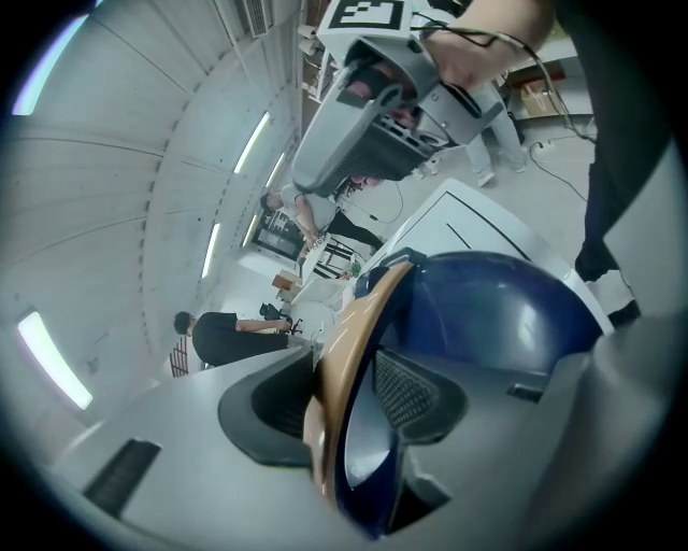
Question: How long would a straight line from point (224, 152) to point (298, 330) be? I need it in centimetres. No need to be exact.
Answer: Approximately 395cm.

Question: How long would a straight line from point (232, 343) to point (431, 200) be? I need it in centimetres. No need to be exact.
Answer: Approximately 146cm.

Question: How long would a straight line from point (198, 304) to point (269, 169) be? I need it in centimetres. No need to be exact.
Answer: Approximately 446cm.

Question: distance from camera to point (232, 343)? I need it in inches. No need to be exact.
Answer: 40in.

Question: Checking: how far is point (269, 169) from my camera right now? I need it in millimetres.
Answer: 4317mm from the camera.

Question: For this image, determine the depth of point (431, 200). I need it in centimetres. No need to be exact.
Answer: Roughly 50cm from the viewpoint.

